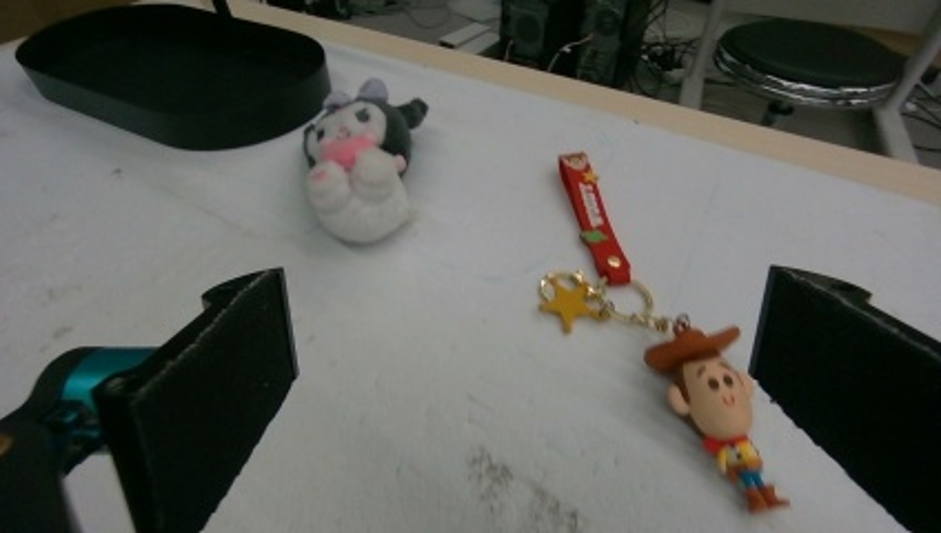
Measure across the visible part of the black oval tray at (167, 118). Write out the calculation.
True span ≈ 25.3 cm
Edges: (33, 86), (328, 69)
Apparent span = √((328 - 33)² + (86 - 69)²) = 295 px
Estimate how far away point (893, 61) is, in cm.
85.4
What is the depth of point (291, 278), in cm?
26.2
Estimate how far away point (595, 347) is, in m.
0.228
